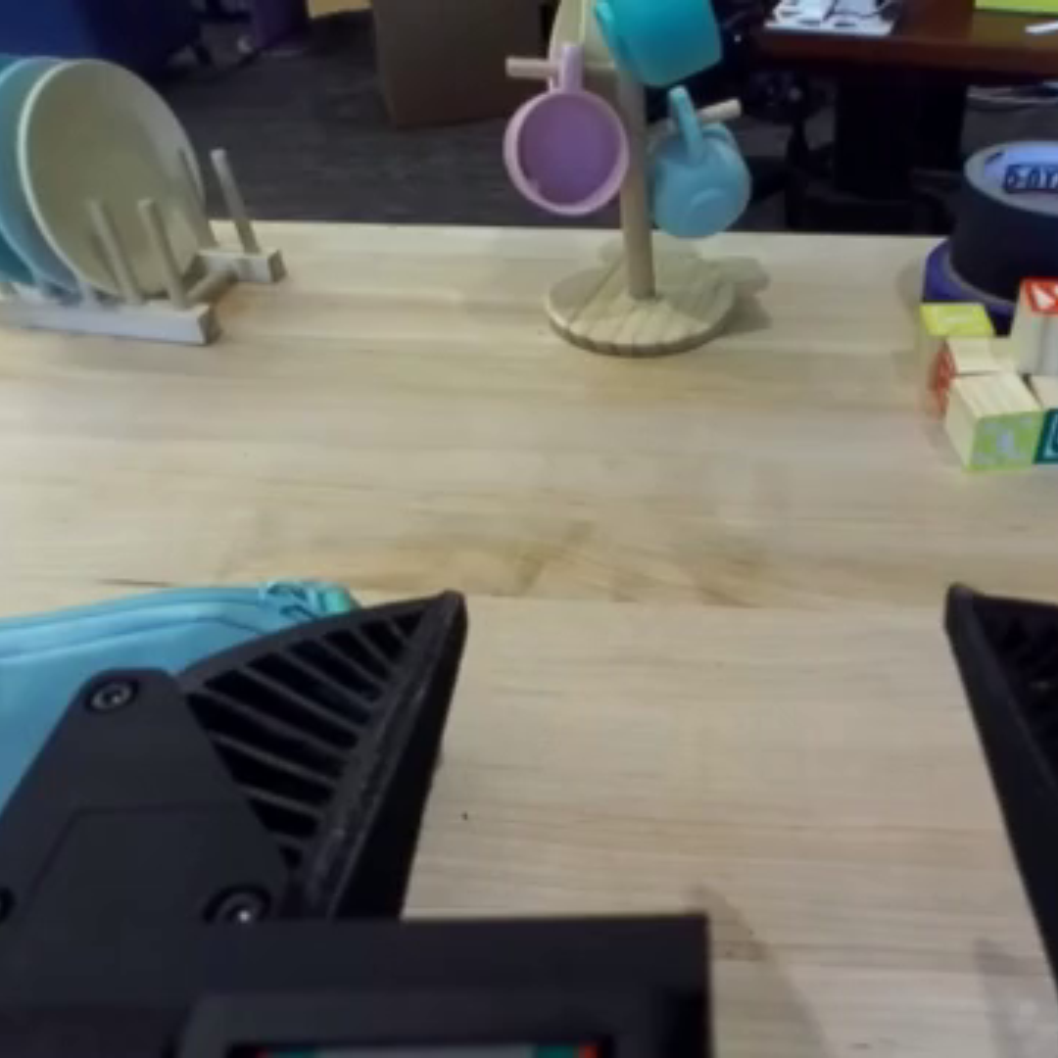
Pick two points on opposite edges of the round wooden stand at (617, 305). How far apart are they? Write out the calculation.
Actual span ≈ 9.6 cm
Endpoints: (548, 305), (733, 305)
Span in the image = 733 - 548 = 185 px
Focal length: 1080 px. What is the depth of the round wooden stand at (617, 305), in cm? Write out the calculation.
Distance = focal length × actual span / span in the image = 1080 × 9.6 / 185 = 56.0 cm
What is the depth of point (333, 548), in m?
0.43
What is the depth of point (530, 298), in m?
0.58
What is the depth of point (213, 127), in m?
3.14
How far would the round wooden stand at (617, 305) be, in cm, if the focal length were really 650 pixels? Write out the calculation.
Distance = focal length × actual span / span in the image = 650 × 9.6 / 185 = 33.7 cm
